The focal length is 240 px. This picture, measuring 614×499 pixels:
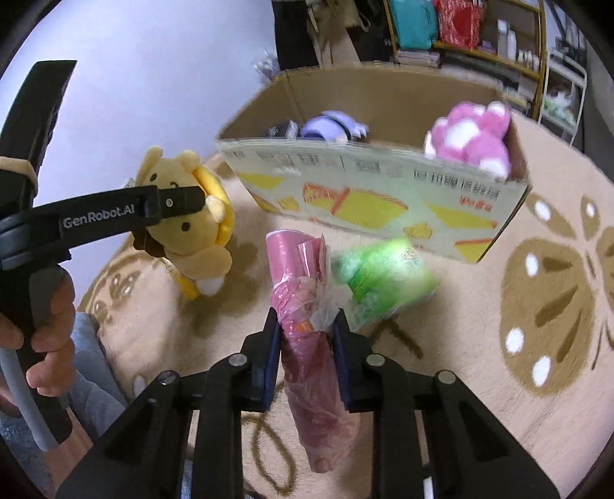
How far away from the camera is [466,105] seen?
139 millimetres

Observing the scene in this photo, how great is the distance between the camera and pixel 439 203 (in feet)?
0.467

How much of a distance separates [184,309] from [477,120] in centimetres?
33.5

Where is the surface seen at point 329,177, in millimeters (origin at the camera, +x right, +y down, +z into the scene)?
(18, -58, 174)

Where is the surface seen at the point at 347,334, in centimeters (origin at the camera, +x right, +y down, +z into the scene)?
(1.7, 3.3, 9.3)

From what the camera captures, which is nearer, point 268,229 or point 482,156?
point 482,156

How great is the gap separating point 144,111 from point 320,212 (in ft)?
3.495

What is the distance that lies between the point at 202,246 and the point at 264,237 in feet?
0.345

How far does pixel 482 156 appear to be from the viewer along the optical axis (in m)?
0.102

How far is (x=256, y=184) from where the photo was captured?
0.232 meters

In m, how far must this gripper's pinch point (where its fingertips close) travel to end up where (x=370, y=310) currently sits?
0.056

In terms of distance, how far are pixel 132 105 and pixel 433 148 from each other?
114.3 cm

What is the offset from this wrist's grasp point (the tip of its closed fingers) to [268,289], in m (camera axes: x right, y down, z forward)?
(-0.038, -0.002, 0.098)

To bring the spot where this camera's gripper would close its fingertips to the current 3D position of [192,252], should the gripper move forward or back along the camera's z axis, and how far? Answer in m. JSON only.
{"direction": "forward", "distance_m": 0.030}

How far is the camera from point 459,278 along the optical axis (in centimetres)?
17.8

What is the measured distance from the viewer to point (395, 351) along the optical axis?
0.168 meters

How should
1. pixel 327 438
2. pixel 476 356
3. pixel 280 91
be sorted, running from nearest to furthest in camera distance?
pixel 327 438 < pixel 476 356 < pixel 280 91

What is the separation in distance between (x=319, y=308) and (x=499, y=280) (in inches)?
7.07

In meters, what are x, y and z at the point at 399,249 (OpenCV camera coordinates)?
(0.074, -0.004, 0.177)

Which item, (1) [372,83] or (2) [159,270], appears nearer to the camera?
(1) [372,83]

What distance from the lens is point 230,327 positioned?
21.6 cm

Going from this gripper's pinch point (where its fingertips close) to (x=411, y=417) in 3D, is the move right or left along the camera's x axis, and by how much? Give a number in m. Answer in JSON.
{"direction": "right", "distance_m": 0.027}

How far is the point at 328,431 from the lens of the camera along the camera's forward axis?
96 mm

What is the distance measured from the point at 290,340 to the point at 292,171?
0.134 metres

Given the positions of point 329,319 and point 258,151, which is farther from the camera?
point 258,151

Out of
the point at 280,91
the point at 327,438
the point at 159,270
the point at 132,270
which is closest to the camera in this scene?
the point at 327,438

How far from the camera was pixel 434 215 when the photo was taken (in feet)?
0.515
